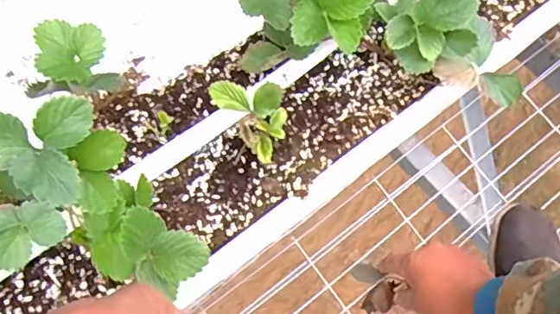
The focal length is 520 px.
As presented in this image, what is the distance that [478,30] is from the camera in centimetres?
47.5

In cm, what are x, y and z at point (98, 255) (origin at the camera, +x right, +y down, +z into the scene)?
(-13.5, 7.4, 39.0)

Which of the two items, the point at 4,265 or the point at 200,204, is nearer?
the point at 4,265

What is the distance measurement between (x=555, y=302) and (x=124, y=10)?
1.734 feet

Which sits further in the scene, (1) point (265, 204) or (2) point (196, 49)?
(2) point (196, 49)

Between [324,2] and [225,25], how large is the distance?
18.7 cm

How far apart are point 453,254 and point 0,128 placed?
0.432 metres

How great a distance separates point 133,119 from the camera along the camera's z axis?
525 millimetres

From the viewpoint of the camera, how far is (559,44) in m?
0.792

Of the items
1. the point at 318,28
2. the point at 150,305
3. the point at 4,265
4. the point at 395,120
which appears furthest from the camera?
the point at 395,120

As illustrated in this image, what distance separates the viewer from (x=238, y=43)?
0.586m

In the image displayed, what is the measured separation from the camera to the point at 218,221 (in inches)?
18.38

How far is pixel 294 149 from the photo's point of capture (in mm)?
489

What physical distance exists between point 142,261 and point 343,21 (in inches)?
9.66

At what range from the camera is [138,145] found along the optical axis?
50.9cm

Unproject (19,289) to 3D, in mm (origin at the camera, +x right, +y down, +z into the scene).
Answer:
(-220, 112, 441)

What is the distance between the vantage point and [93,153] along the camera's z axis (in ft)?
1.200

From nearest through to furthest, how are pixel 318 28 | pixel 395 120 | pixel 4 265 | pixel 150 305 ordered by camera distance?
pixel 150 305 → pixel 4 265 → pixel 318 28 → pixel 395 120

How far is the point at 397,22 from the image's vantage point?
449mm

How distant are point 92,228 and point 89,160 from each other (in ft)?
0.181

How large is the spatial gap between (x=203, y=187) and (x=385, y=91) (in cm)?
20.2

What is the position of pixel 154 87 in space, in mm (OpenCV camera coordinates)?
(-135, -74, 560)

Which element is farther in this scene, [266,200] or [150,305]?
[266,200]
